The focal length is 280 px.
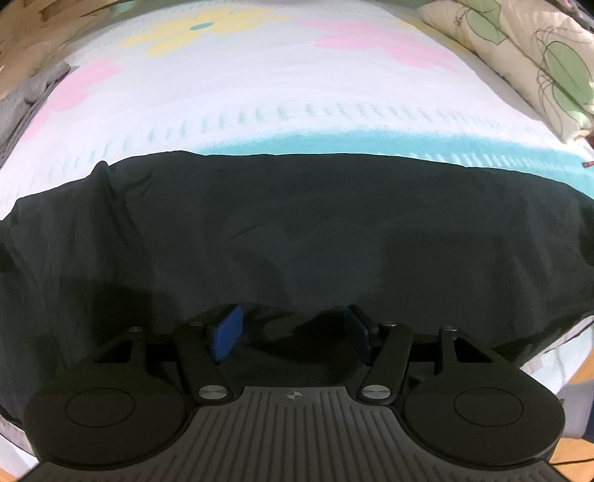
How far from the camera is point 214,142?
0.22 metres

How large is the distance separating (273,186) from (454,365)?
0.14 metres

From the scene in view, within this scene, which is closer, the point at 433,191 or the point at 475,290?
the point at 475,290

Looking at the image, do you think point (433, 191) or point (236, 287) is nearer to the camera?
point (236, 287)

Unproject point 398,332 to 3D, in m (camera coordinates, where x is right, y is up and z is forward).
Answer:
(0.037, -0.030, 0.091)

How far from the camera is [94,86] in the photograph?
29.0cm

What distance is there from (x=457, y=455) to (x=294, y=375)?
99mm

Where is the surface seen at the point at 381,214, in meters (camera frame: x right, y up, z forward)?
(0.052, 0.021, 0.160)

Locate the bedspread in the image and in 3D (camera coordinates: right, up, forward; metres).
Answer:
(297, 92), at (0.002, 0.169, 0.263)

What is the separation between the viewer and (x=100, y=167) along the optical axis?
0.17 m

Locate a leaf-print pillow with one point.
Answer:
(527,59)

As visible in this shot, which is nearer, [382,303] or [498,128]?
[382,303]

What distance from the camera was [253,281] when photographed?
14.4 centimetres

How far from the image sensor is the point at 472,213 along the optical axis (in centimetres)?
16.3

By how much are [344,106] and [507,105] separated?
1.060ft

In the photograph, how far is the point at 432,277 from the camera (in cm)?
14.5

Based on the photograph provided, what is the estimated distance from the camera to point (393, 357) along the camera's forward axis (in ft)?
0.25

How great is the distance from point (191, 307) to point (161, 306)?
0.02 meters

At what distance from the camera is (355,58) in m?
0.32
